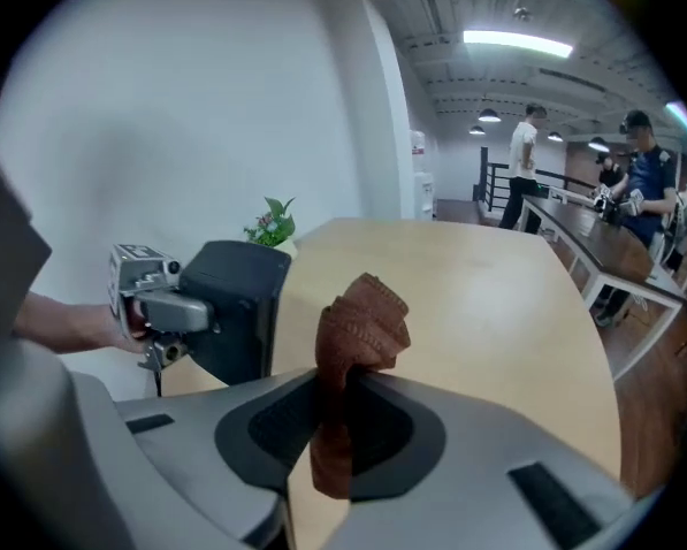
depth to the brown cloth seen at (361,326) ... 9.3 centimetres
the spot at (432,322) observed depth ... 29.7 centimetres
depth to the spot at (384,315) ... 9.7 centimetres
